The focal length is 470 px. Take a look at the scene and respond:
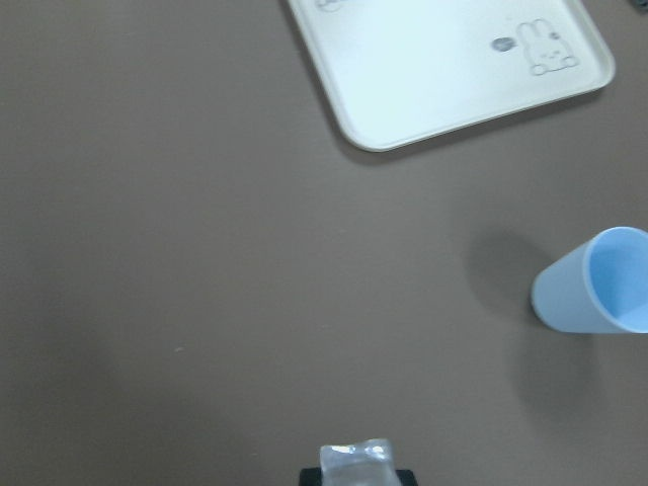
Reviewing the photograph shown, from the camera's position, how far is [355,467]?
0.156 metres

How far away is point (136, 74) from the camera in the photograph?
40.7 cm

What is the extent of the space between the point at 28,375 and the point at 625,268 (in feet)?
1.481

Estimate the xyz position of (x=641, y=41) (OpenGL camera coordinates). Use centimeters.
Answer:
(35.3, 22.8, -52.0)

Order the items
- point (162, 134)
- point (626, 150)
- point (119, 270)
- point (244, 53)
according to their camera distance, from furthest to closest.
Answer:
point (626, 150)
point (244, 53)
point (162, 134)
point (119, 270)

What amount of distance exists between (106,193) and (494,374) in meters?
0.342

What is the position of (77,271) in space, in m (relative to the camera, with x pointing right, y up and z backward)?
(-0.185, -0.020, -0.352)

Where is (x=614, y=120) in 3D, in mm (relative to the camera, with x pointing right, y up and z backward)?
(296, 128, -480)

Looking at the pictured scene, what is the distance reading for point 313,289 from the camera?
377 mm

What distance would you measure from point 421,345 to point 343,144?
18.6 cm

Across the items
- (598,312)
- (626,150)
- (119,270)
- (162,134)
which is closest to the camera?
(598,312)

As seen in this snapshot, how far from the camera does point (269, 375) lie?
352 mm

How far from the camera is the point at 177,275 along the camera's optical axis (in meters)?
0.363

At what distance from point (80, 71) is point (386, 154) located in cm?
27.2

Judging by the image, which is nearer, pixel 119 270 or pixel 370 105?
pixel 119 270

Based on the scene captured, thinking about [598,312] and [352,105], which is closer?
[598,312]

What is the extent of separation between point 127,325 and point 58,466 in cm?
10.0

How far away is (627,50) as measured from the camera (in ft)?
1.682

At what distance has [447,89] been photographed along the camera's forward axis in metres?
0.455

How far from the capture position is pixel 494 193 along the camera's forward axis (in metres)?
0.431

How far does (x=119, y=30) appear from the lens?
41.7 cm

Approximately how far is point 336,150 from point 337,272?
0.112 m

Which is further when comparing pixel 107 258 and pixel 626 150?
pixel 626 150
